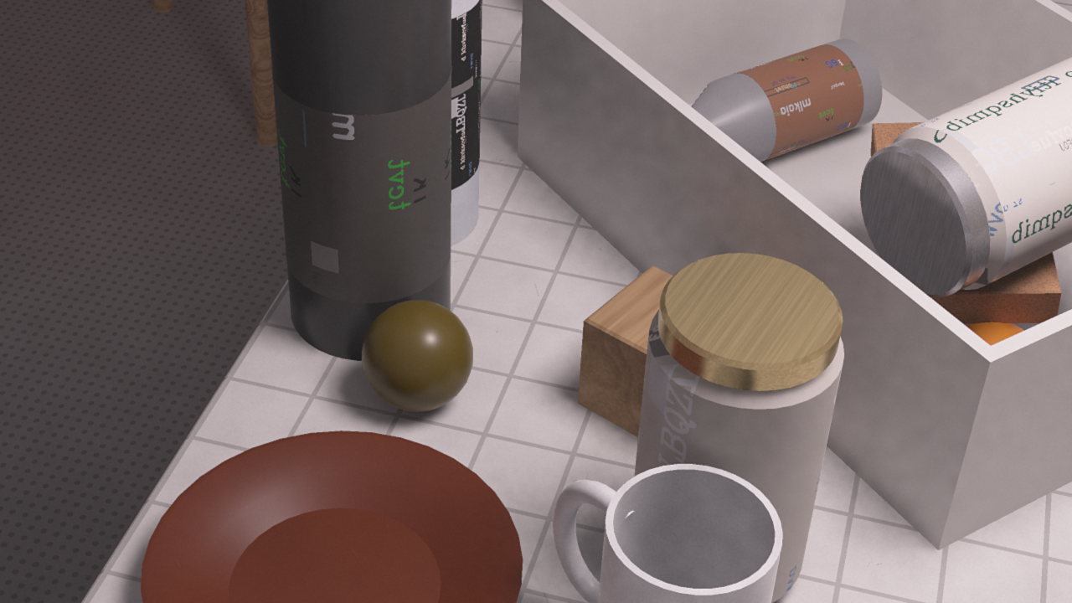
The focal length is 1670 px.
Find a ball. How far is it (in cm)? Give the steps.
Location: (417, 355)
Edges: (417, 300), (417, 411)
Size in the image = 411 - 300 = 111 px
Physical size ≈ 5.6 cm
Distance from the camera = focal length × physical size / size in the image = 1670 × 5.6 / 111 = 84.3 cm
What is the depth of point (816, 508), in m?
0.82
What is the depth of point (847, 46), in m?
1.04
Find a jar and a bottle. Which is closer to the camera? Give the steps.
Jar: pixel (976, 187), depth ≈ 77.0 cm
Bottle: pixel (795, 99), depth ≈ 100.9 cm
Compare the depths: 77.0 < 100.9
Closer to the camera: jar
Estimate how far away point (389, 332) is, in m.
0.83
